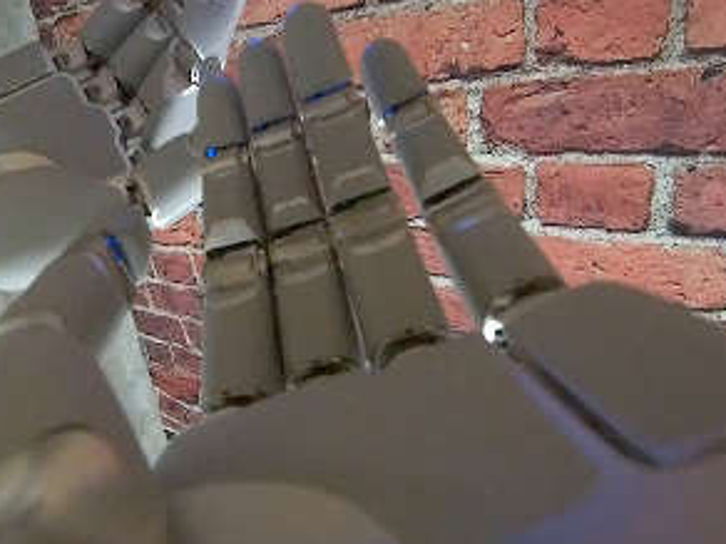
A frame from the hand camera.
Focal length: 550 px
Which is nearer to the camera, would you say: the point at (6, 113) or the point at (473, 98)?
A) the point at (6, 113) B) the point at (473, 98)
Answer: A
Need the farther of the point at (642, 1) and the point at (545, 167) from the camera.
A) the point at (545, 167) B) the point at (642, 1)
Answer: A
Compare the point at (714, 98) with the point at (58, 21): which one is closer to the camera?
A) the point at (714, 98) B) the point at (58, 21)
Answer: A
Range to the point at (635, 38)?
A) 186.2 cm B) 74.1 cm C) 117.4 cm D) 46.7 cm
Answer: D
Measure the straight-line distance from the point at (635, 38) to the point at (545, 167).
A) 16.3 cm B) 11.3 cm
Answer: B
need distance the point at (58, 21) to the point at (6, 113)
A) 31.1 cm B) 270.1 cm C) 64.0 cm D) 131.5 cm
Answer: C
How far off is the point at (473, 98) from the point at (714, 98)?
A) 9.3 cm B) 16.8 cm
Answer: B
